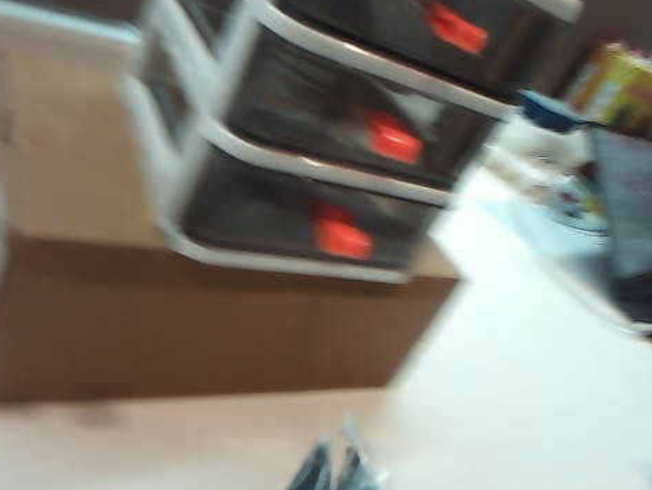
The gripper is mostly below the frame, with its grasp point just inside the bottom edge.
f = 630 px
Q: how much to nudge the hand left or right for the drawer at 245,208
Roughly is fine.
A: 6 centimetres left
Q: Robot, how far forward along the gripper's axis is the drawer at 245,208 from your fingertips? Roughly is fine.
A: 17 centimetres
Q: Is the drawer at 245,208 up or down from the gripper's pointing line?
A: down
